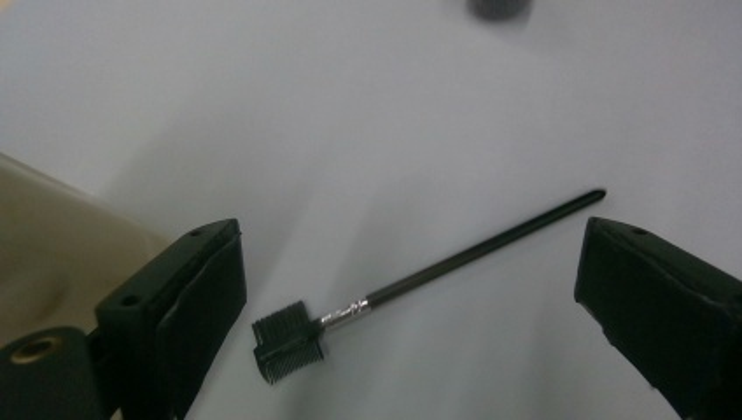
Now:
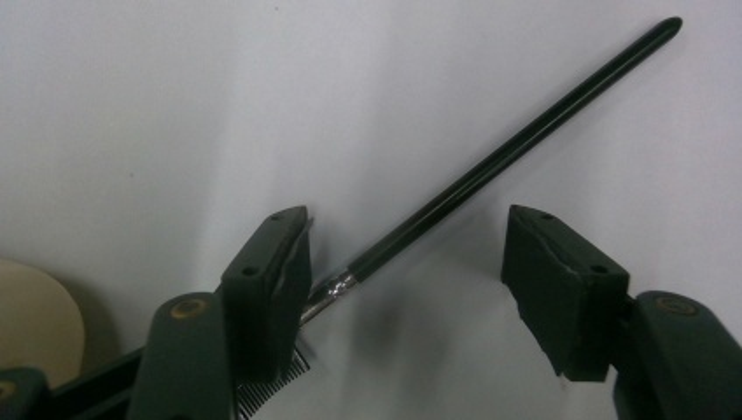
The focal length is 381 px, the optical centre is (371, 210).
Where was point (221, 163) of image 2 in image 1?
[305, 216]
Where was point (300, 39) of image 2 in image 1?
[369, 158]
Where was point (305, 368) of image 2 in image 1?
[320, 358]
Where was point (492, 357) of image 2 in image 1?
[450, 387]
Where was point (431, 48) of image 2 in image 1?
[445, 177]
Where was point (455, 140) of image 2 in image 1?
[450, 234]
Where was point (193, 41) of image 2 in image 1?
[309, 147]
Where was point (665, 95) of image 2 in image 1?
hidden
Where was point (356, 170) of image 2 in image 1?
[384, 238]
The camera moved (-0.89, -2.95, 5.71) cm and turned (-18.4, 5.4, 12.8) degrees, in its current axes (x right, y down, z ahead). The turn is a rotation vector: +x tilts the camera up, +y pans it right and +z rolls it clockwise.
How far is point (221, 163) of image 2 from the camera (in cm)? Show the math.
Same point in image 1: (305, 216)
Lens distortion: small
Corrected for the turn = (305, 216) rotated by (18.4, -5.4, -12.8) degrees = (253, 110)
Disparity in y = 110 − 163 = -53 px
Pixels from centre = 110 − 210 = -100 px
Depth = (focal length × move down − pixels from centre × move ahead) ÷ disparity = (381 × (-2.95) − (-100) × 5.71) ÷ (-53) = (-1123.95 − (-571)) ÷ (-53) = -552.95 ÷ (-53) = 10.4 cm
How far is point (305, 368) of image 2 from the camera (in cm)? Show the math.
Same point in image 1: (320, 358)
Lens distortion: small
Corrected for the turn = (320, 358) rotated by (18.4, -5.4, -12.8) degrees = (307, 242)
Disparity in y = 242 − 368 = -126 px
Pixels from centre = 242 − 210 = 32 px
Depth = (focal length × move down − pixels from centre × move ahead) ÷ disparity = (381 × (-2.95) − 32 × 5.71) ÷ (-126) = (-1123.95 − 182.72) ÷ (-126) = -1306.67 ÷ (-126) = 10.4 cm
